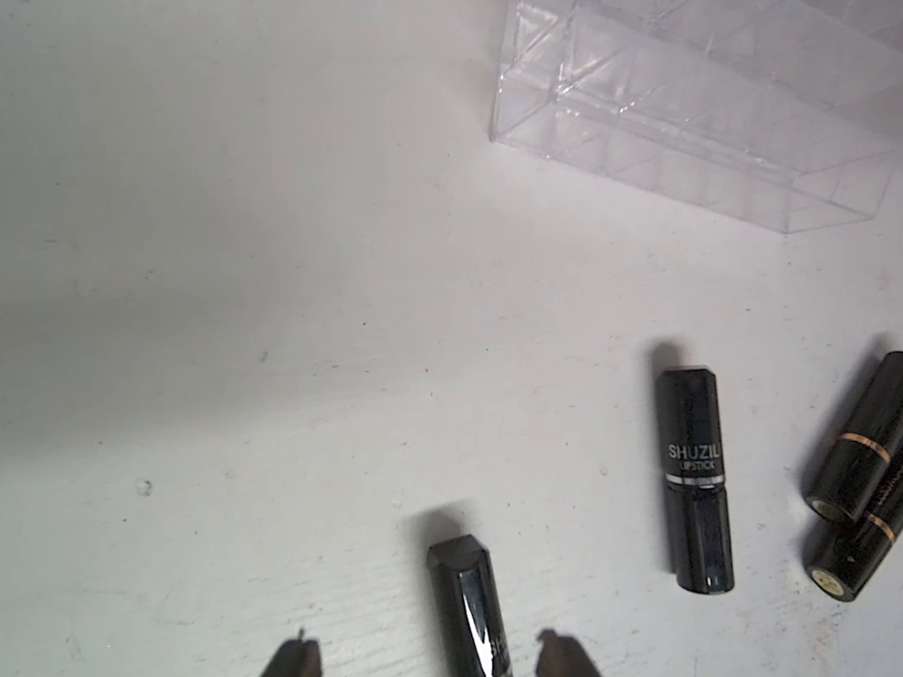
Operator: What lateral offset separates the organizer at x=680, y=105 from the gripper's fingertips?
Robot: Right: 9.6 cm
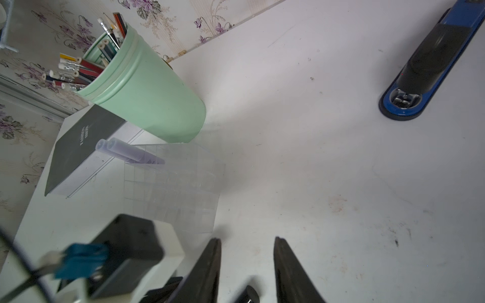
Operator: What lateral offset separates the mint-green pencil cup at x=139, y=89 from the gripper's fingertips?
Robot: Left: 13.7 cm
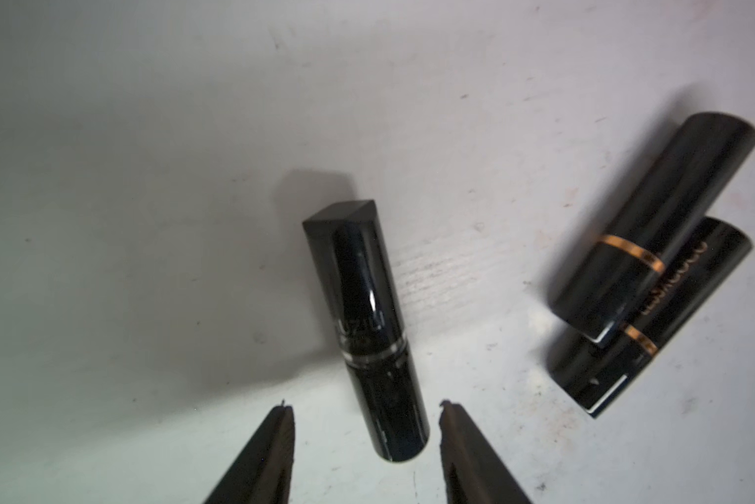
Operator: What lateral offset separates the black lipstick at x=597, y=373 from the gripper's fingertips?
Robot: Right: 8.1 cm
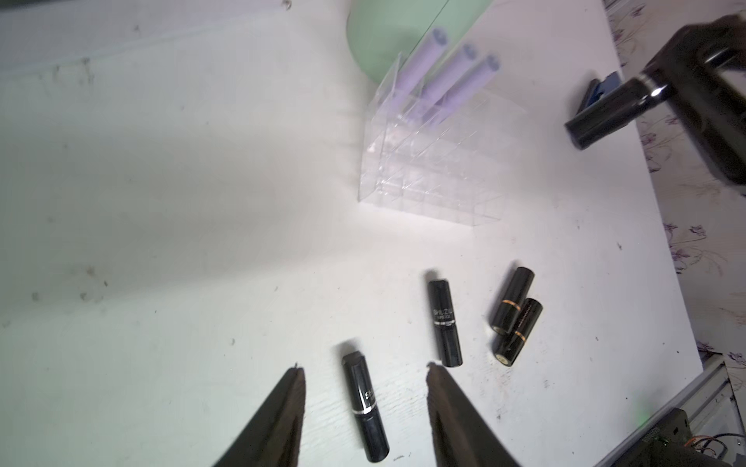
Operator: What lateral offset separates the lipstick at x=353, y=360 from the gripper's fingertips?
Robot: Left: 1.2 cm
